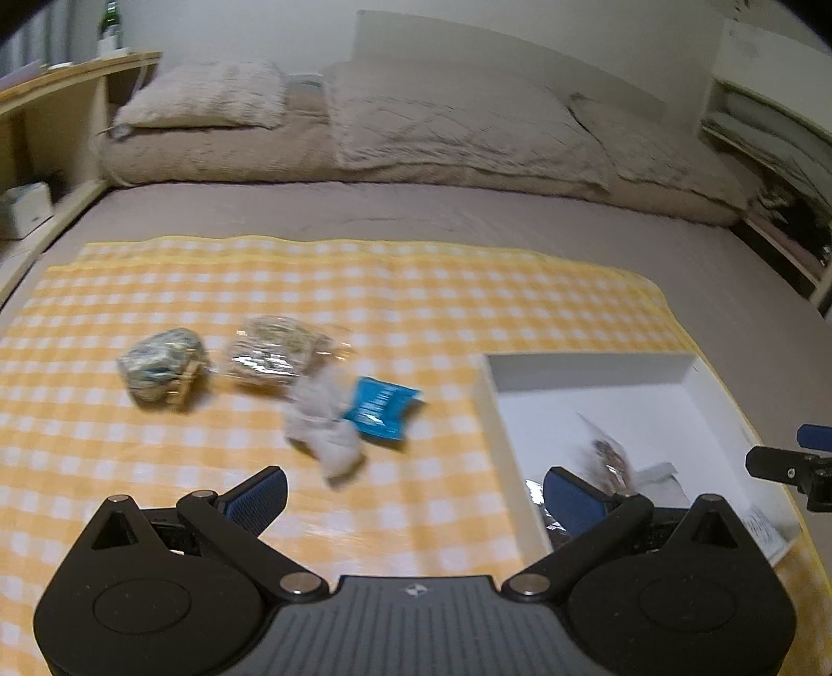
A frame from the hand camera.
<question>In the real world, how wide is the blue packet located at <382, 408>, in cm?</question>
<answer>A gripper closing on the blue packet located at <382, 408> needs an opening of about 4.9 centimeters.</answer>
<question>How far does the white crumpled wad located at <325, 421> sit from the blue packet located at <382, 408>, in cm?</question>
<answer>The distance of the blue packet located at <382, 408> from the white crumpled wad located at <325, 421> is about 5.4 centimeters.</answer>
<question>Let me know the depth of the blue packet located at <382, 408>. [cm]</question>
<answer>The blue packet located at <382, 408> is at a depth of 32.0 centimeters.</answer>
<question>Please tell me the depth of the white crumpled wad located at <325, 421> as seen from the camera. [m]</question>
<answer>Relative to the camera, the white crumpled wad located at <325, 421> sits at a depth of 0.284 meters.</answer>
